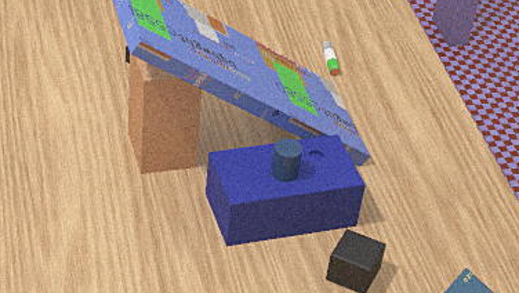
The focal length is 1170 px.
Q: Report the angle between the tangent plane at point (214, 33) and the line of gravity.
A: 55 deg
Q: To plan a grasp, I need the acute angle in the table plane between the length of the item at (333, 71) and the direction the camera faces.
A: 13 deg
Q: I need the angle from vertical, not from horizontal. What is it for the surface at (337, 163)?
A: 90 deg
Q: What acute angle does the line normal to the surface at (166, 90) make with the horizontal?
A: 0 deg
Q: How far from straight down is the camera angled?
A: 50 deg
